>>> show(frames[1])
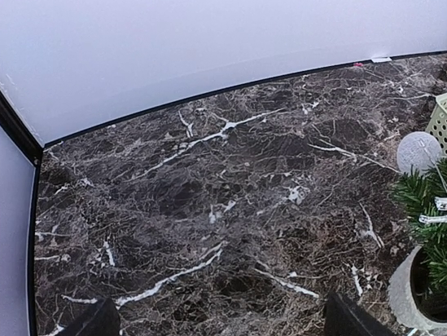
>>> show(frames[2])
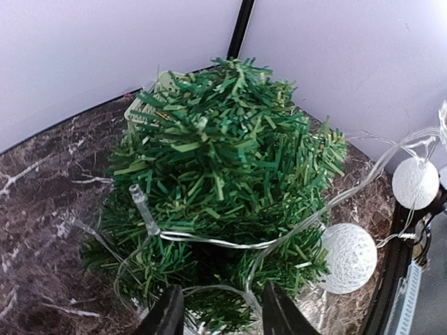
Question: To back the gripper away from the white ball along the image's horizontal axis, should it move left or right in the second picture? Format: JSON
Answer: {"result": "left"}

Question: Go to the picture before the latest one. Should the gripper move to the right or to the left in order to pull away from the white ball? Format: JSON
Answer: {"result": "left"}

